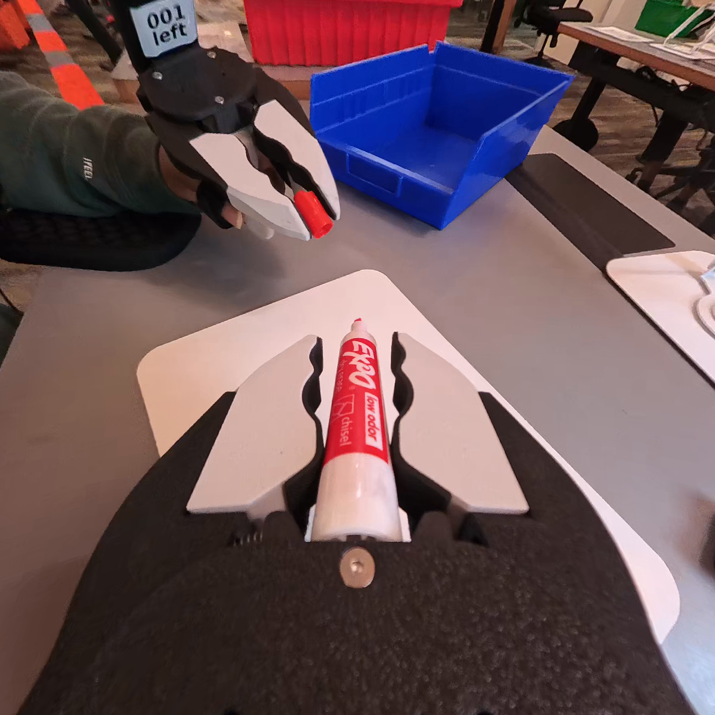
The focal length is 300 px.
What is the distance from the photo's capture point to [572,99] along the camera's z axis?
3098 mm

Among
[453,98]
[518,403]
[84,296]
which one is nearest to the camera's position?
[518,403]

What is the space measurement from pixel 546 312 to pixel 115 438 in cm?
37.1

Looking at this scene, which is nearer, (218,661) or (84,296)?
(218,661)

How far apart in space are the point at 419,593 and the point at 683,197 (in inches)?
108.65

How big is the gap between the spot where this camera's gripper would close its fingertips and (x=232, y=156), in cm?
15.1

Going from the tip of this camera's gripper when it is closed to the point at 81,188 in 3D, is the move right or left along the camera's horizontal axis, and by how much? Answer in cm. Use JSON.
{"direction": "left", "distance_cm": 25.8}

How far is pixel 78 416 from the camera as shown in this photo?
206mm

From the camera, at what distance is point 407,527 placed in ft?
0.594

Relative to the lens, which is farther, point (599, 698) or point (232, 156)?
point (232, 156)

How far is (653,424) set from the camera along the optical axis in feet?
0.758

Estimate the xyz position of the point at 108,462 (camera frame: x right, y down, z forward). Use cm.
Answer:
(-15.8, 6.7, 19.1)

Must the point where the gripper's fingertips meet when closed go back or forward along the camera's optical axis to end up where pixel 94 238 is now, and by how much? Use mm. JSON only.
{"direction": "forward", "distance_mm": 141}

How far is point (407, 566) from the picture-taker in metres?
0.050

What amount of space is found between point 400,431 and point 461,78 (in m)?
0.616

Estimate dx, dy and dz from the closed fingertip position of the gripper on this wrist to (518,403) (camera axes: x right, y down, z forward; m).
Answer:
(0.126, 0.044, 0.090)

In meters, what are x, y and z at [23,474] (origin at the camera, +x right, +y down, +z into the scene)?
(-0.205, 0.072, 0.184)

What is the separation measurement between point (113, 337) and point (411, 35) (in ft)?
2.578

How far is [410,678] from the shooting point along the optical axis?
3.9 cm

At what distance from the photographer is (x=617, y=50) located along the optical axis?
133.2 cm

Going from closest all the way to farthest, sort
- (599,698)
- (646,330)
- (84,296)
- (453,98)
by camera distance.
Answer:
(599,698)
(84,296)
(646,330)
(453,98)

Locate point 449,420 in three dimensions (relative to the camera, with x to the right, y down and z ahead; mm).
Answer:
(26, 18, 83)

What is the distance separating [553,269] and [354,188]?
26.4 centimetres

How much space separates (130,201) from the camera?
284mm

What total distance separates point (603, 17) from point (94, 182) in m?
5.724

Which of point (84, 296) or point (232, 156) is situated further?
point (84, 296)

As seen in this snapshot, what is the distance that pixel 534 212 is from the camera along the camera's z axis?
1.296 ft
